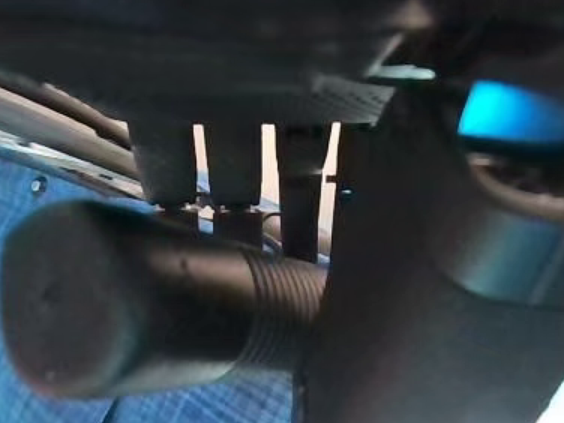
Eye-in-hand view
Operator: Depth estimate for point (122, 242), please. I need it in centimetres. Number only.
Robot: 7.1
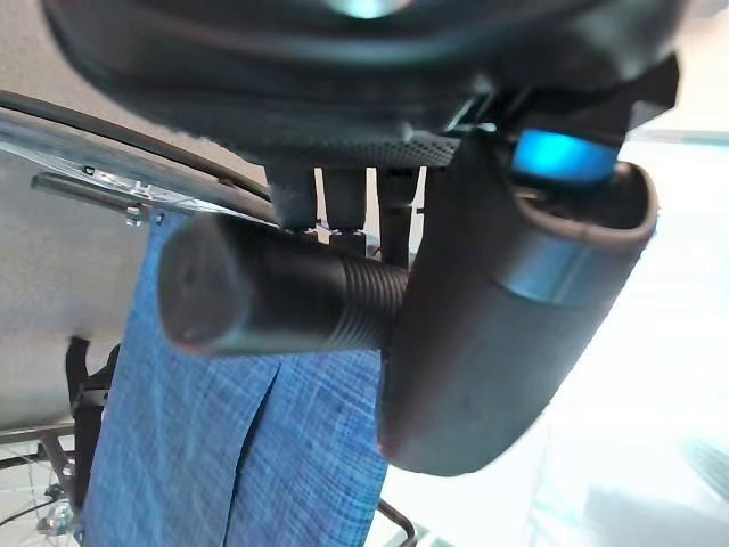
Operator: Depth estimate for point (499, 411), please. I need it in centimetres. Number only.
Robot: 6.3
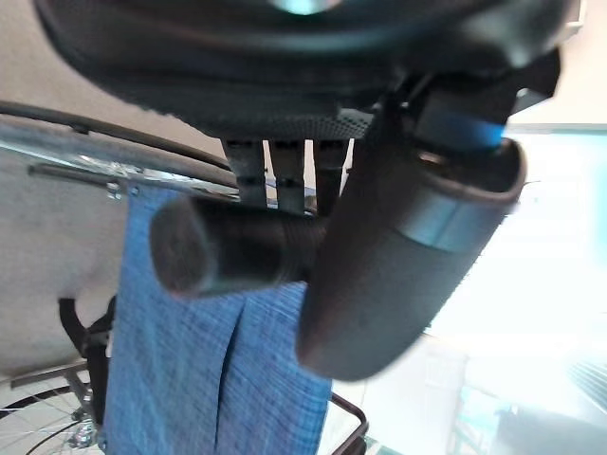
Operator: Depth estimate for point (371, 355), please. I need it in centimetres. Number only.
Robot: 6.4
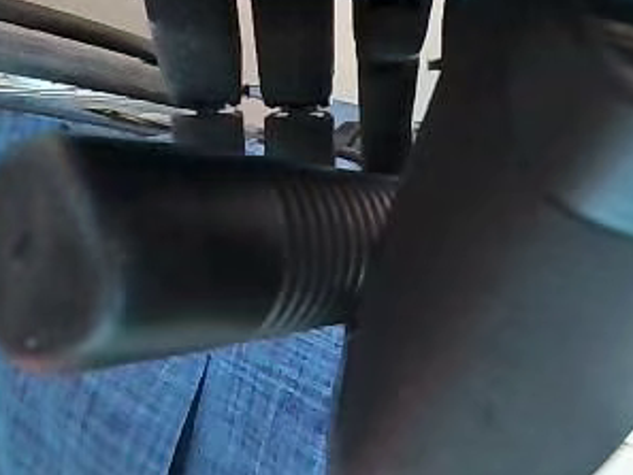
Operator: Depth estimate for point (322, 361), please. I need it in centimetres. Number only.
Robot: 25.2
